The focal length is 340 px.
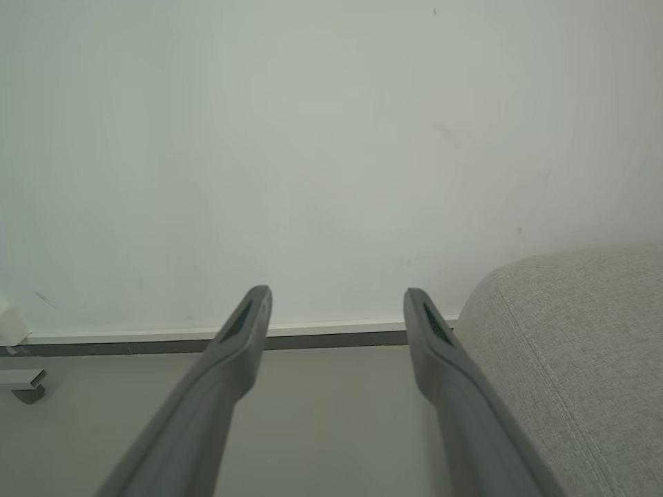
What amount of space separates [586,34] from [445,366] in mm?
589

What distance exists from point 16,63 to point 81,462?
0.694 m

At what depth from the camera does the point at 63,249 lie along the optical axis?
2.312 feet

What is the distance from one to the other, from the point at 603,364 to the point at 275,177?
0.513 metres

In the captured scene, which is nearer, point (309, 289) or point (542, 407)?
point (542, 407)

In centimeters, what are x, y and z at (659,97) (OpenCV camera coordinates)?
(48.0, -22.3, 47.1)

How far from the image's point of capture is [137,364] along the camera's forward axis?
0.794 metres

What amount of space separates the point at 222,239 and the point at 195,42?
31.9cm

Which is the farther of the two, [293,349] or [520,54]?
[293,349]

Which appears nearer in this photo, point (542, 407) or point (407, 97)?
point (542, 407)

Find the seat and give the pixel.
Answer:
(646, 359)

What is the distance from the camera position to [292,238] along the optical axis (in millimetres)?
642

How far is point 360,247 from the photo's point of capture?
2.082 ft

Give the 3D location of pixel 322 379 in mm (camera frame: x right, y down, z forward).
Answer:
(-21, 274, 680)

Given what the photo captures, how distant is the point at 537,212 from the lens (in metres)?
0.568

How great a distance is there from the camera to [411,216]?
1.956ft

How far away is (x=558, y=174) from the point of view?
53.7 cm

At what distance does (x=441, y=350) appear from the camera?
0.263 feet
